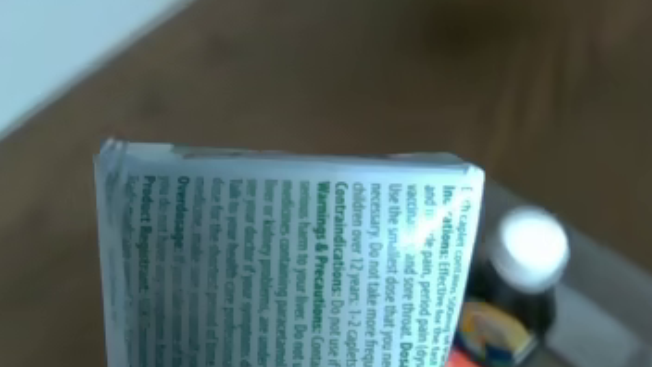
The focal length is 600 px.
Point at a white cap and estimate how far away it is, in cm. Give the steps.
Pixel: (530, 241)
Edge pixels: (511, 286), (547, 213)
Size in the image = √((547 - 511)² + (286 - 213)²) = 81 px
Physical size ≈ 3.7 cm
Depth = focal length · physical size / size in the image = 600 · 3.7 / 81 = 27.4 cm
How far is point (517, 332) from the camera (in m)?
0.304
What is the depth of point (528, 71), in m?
0.479
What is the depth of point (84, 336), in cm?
40.5
